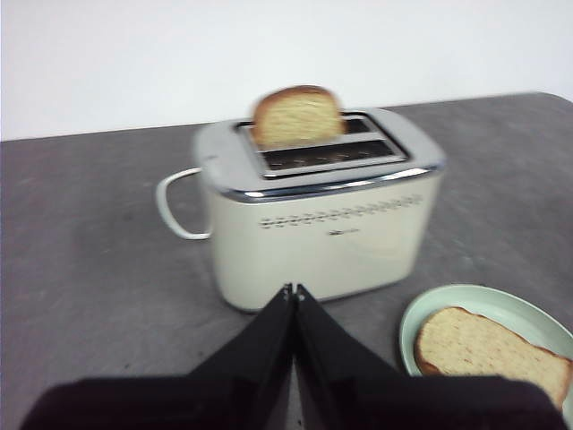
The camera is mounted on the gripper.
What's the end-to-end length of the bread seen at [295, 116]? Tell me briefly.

Around 94 mm long.

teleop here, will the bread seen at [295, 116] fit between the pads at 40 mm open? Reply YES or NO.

NO

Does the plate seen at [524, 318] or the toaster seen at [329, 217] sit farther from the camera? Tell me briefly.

The plate, it's more distant.

